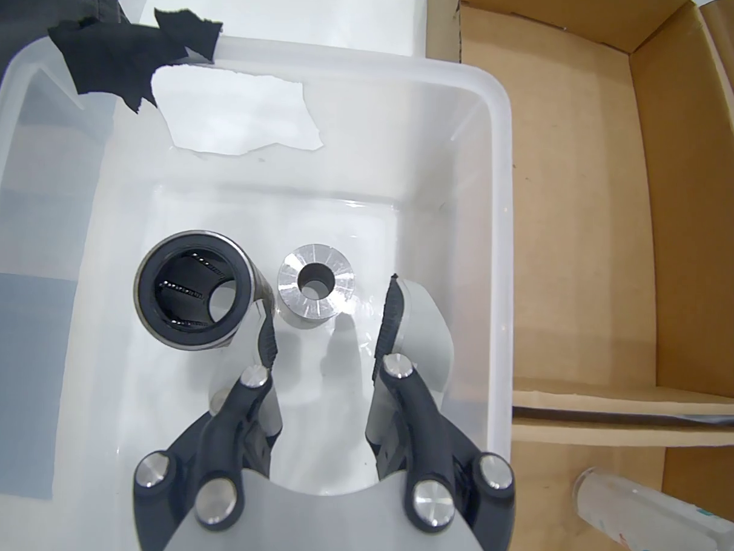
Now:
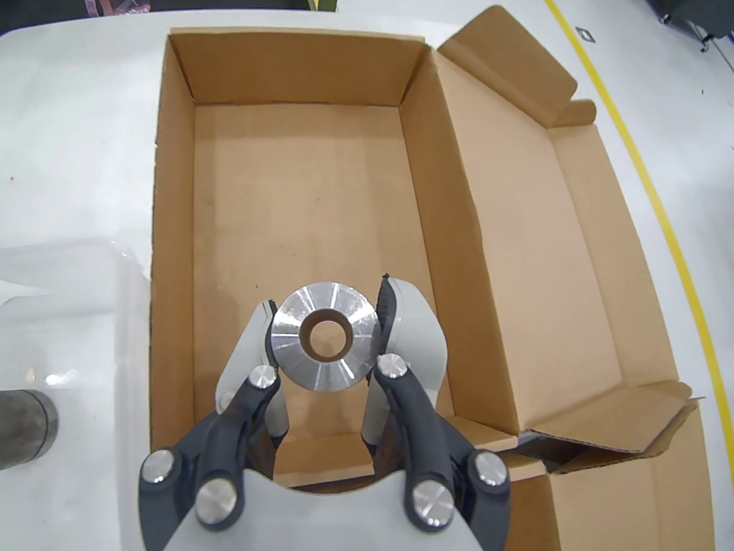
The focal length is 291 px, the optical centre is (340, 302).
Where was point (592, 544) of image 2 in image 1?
out of view
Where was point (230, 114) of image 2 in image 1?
[468, 14]
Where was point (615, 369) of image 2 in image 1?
out of view
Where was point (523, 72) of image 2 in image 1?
out of view
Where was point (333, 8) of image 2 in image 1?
out of view
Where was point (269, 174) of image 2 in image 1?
[506, 87]
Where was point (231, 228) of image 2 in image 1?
hidden
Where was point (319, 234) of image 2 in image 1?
[552, 163]
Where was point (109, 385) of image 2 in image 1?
hidden
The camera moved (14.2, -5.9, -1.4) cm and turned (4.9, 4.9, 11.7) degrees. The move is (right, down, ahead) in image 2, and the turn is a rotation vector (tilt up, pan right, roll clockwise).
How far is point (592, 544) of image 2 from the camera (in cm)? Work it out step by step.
In image 1: out of view, so can't triangulate
Estimated depth ≈ 17.5 cm
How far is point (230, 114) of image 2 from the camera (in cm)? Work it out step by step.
In image 1: (468, 14)
Lens distortion: too large to triangulate
Estimated depth ≈ 26.6 cm
